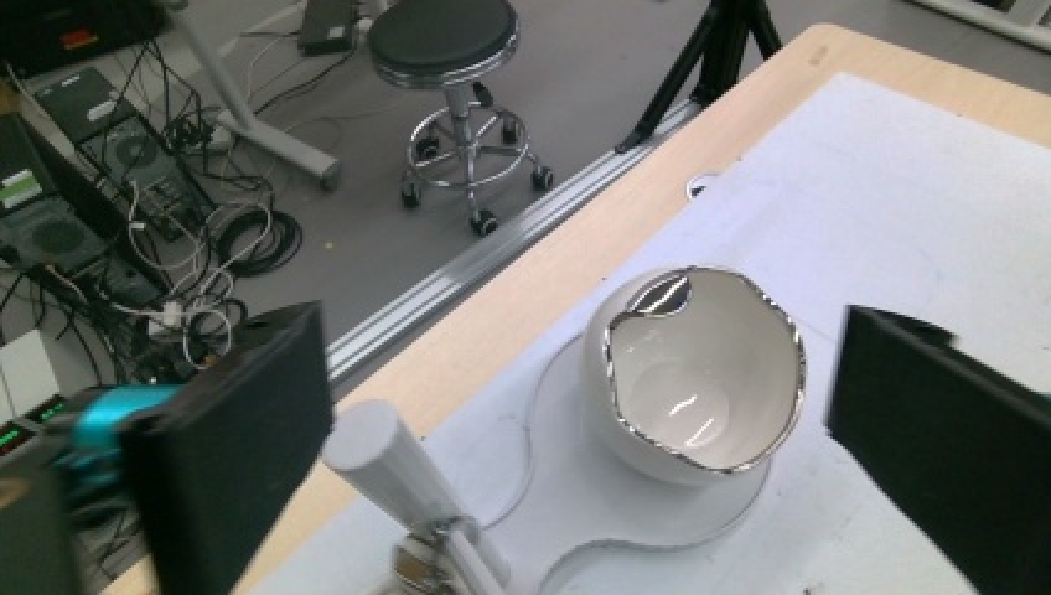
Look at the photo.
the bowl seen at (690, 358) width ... 5.2 inches.
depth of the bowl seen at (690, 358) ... 14.8 inches.
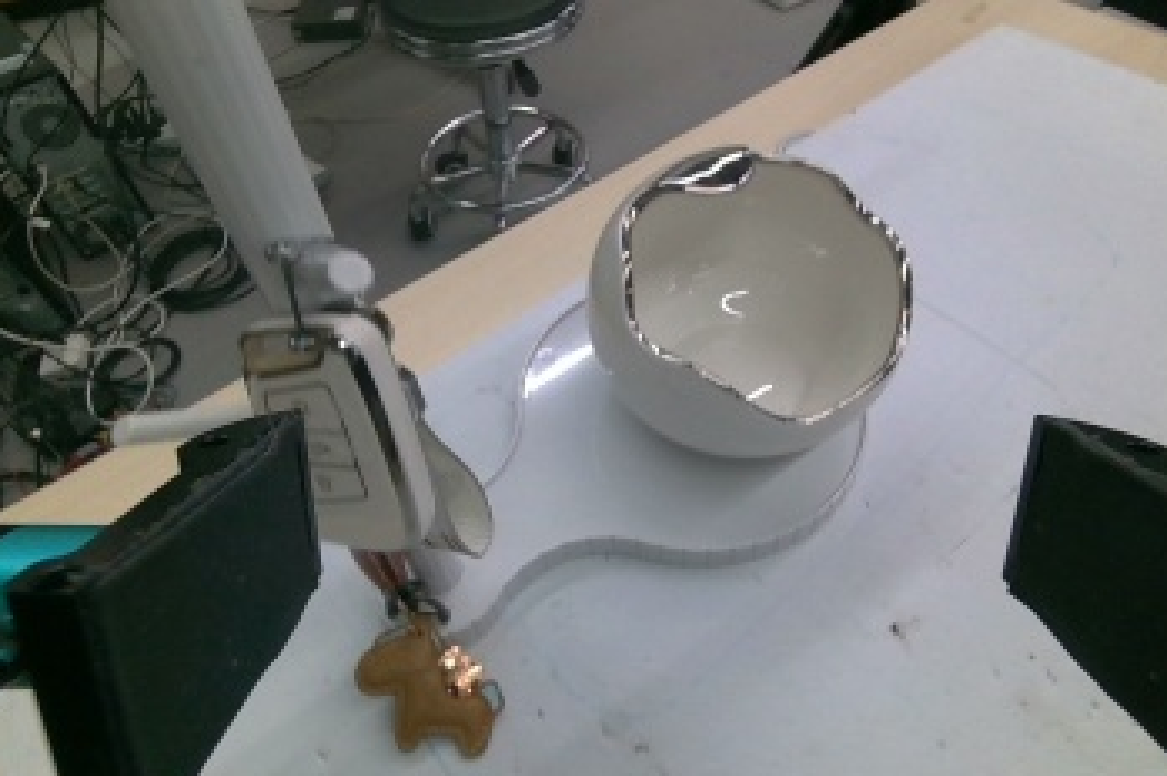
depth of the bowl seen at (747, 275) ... 13.7 inches.
